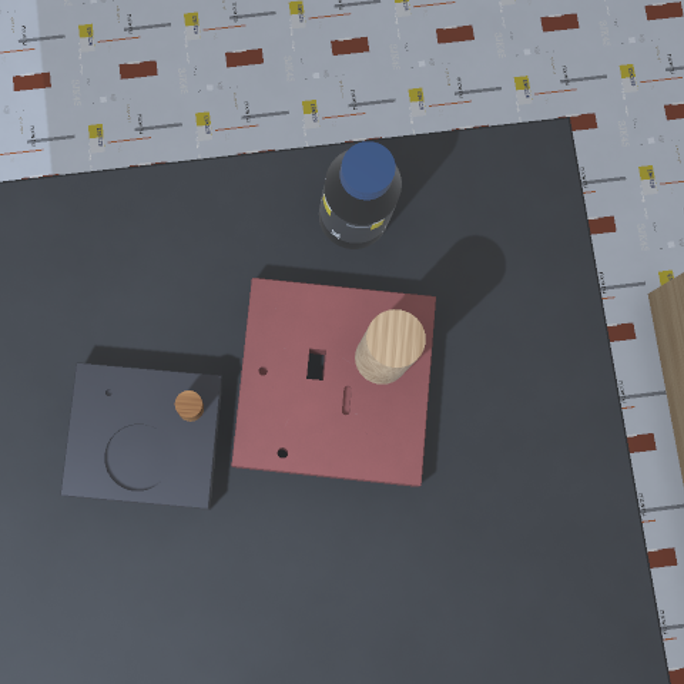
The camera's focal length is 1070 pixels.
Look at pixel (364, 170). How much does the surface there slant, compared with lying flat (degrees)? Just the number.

0

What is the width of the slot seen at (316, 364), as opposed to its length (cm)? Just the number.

1.0

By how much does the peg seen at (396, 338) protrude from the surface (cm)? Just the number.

6.8

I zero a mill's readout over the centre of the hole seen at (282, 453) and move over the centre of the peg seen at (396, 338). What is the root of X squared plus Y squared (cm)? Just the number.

8.4

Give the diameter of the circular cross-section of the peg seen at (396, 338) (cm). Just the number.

3.2

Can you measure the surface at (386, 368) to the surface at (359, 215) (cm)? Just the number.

9.2

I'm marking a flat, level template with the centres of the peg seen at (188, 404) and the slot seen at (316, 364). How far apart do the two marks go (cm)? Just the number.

8.1

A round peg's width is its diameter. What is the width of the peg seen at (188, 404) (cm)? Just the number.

1.6

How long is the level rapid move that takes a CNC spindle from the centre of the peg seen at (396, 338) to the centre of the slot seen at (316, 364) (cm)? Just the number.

4.0

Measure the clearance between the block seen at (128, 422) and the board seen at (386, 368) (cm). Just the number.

1.1

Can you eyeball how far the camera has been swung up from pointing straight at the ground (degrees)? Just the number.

11

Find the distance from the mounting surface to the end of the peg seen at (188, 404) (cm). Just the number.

2.2

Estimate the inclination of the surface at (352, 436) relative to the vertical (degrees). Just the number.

90

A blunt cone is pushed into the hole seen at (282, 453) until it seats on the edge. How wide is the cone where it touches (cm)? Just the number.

0.7

